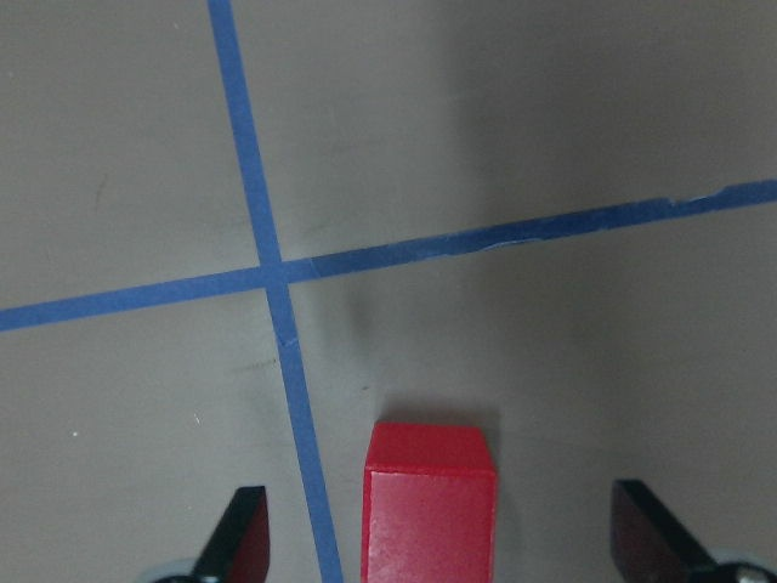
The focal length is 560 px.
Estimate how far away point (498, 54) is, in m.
0.235
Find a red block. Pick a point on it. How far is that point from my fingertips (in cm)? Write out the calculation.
Where the fingertips would meet: pixel (435, 495), depth ~ 16.0 cm
Red block: pixel (430, 474), depth ~ 20.8 cm
Forward = object depth - fingertip depth = 20.8 - 16.0 = 4.8 cm
Right of the fingertips ~ 0.2 cm
Down from the fingertips ~ 0.9 cm
Straight-line distance = sqrt(forward**2 + right**2 + down**2) = sqrt(4.8**2 + 0.2**2 + 0.9**2) = 4.9 cm
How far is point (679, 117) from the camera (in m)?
0.235
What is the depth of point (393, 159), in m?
0.241
